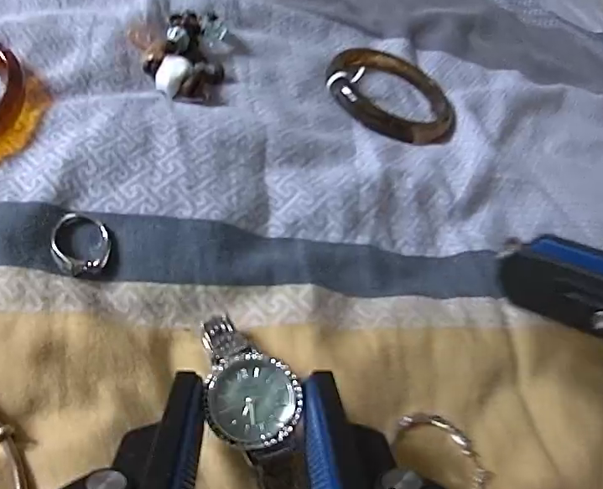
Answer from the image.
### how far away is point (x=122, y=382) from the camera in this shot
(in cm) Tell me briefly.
Point (x=122, y=382) has a depth from the camera of 12.9 cm.

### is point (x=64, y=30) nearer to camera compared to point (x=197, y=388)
No

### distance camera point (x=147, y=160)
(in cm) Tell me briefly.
The distance from the camera to point (x=147, y=160) is 17.9 cm.

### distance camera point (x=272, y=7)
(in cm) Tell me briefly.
In camera coordinates, point (x=272, y=7) has a depth of 29.5 cm.

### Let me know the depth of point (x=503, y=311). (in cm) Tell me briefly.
Point (x=503, y=311) lies at roughly 19.8 cm from the camera.

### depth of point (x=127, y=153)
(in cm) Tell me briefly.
The estimated depth of point (x=127, y=153) from the camera is 17.8 cm.

